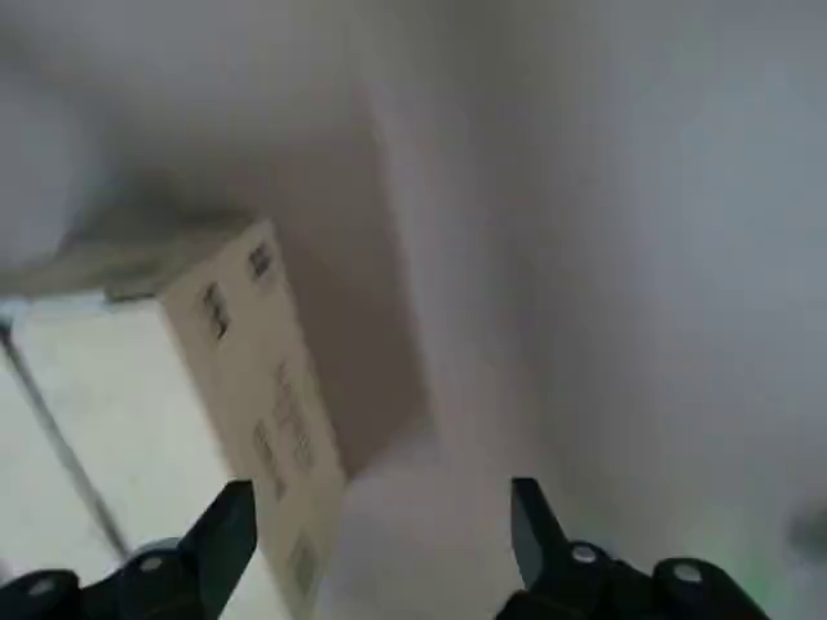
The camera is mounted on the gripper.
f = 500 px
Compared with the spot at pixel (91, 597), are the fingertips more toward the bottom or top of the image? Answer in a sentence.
The fingertips are nearer the top of the image than the spot at pixel (91, 597).

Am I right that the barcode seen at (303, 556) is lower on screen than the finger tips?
Yep.

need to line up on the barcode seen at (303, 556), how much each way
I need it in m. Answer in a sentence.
Centering the claw on the barcode seen at (303, 556) means moving it 0.097 m to the left and 0.206 m down.

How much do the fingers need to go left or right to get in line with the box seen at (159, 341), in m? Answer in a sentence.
To be in line with the box seen at (159, 341), the fingertips should slide 0.159 m to the left.

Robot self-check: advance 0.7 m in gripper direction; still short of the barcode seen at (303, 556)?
nope

